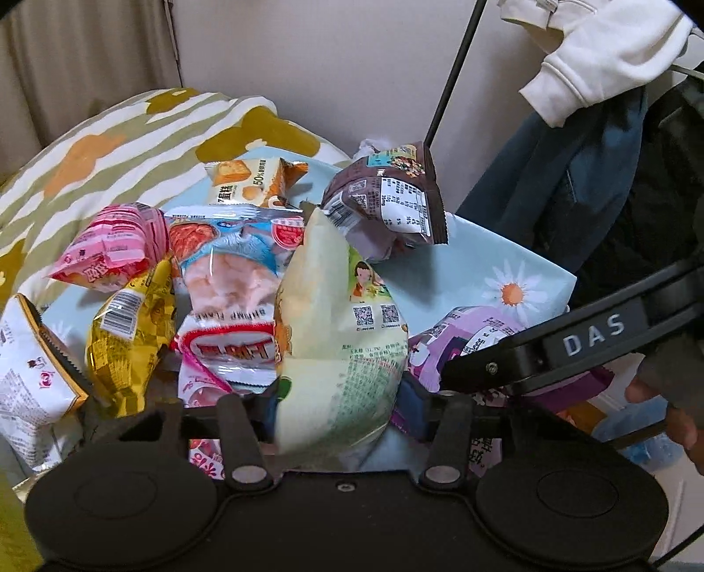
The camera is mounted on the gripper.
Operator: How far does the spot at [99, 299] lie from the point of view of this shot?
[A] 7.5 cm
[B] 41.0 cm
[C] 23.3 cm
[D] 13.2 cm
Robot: [C]
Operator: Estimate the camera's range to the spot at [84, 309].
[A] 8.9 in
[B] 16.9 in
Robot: [A]
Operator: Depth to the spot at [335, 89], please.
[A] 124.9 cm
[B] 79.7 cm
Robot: [B]
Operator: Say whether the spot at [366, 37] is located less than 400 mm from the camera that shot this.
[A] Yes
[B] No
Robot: [B]
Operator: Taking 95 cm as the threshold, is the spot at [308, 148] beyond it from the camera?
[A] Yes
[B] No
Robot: [B]
